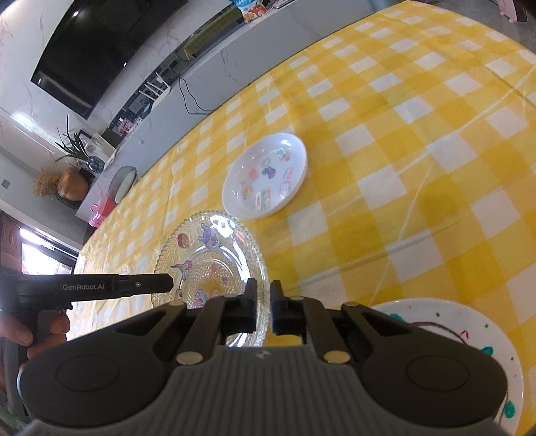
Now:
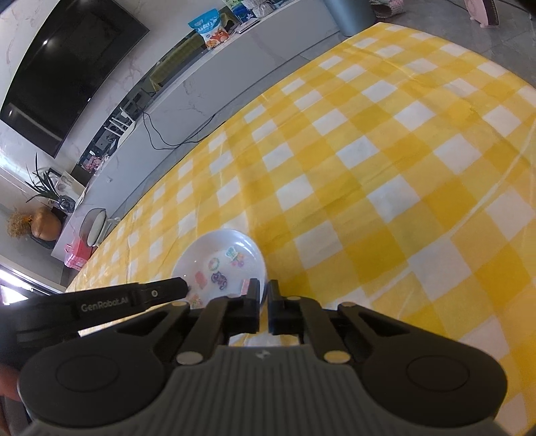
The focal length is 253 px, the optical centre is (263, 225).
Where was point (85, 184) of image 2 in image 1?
[116, 146]
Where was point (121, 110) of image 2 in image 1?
[157, 75]
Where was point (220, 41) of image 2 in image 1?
[258, 15]
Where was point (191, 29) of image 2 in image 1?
[228, 3]
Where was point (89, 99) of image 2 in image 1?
[124, 64]
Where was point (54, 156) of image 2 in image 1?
[85, 118]
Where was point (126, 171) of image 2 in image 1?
[159, 133]
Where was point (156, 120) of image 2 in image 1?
[192, 86]
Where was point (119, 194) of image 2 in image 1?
[150, 156]
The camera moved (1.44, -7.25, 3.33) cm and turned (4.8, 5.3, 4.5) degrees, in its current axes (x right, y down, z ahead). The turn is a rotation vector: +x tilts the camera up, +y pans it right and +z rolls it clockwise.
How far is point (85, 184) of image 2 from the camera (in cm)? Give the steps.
Match in image 1: (116, 146)
Lens distortion: too large to triangulate
Estimated depth ~ 169.1 cm
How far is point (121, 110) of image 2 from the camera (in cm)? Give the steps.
Match in image 1: (157, 75)
Lens distortion: too large to triangulate
Estimated depth ~ 136.1 cm
